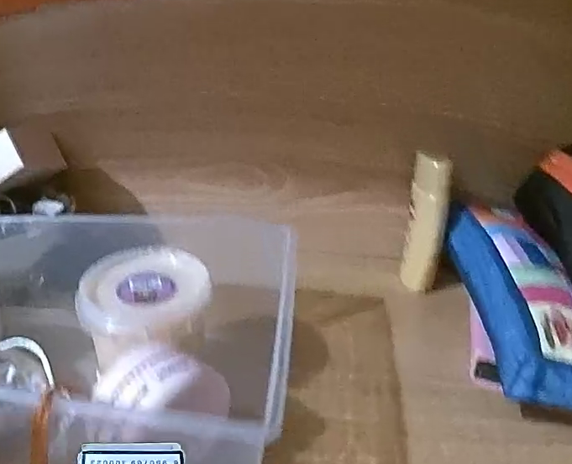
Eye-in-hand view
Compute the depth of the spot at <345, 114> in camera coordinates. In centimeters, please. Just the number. 38.8
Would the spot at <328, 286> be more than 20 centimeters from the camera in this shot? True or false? True.
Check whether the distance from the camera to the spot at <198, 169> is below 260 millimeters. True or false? False.
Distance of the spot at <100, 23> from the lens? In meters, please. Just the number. 0.357
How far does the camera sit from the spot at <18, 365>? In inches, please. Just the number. 8.9
